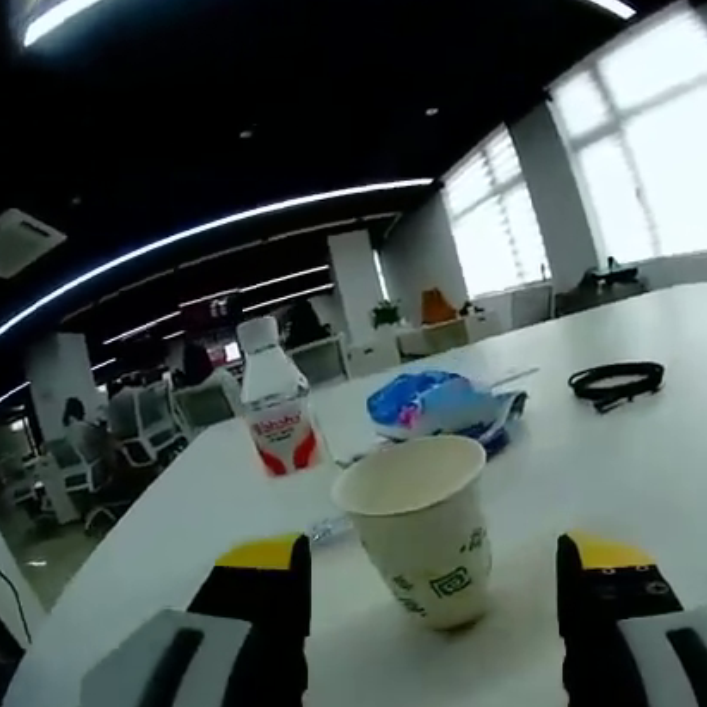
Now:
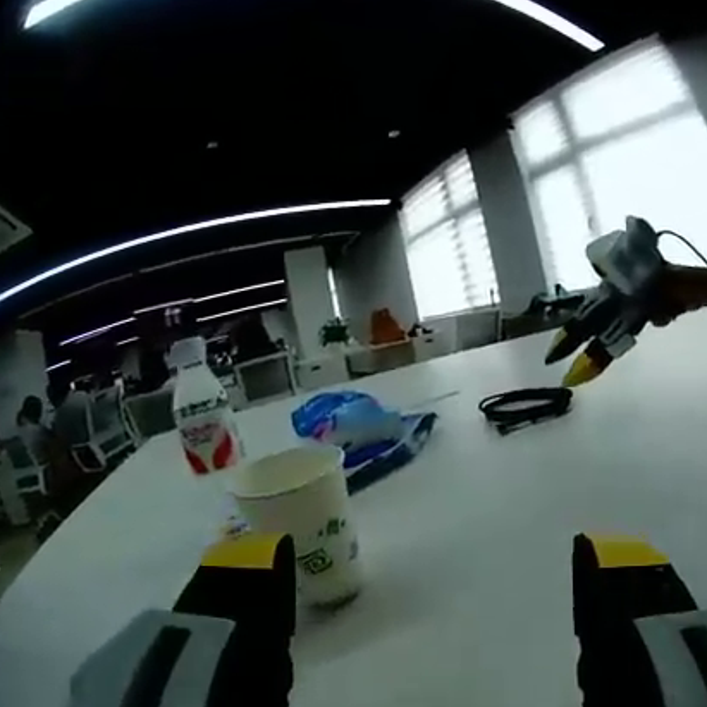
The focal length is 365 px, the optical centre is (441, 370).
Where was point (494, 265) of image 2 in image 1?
[543, 240]
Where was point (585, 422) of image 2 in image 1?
[682, 398]
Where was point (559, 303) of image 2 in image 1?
[613, 276]
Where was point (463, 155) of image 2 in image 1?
[503, 130]
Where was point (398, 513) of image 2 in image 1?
[510, 506]
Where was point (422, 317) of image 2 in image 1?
[472, 295]
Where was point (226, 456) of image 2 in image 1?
[309, 453]
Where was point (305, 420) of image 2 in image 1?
[386, 406]
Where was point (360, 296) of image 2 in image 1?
[407, 277]
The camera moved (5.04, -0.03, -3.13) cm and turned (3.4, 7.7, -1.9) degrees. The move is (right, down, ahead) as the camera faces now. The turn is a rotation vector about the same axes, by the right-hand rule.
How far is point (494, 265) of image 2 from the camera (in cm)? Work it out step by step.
Match in image 1: (543, 240)
Lens distortion: too large to triangulate
Estimated depth ≈ 369.3 cm
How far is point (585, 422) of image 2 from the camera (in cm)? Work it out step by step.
Match in image 1: (682, 398)
Lens distortion: too large to triangulate
Estimated depth ≈ 40.9 cm
